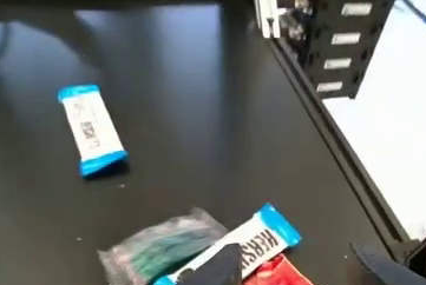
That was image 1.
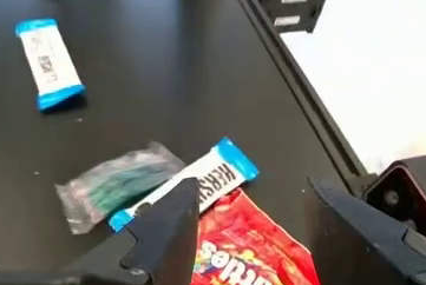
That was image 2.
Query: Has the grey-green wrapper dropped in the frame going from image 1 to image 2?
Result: no
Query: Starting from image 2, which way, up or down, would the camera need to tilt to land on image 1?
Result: up
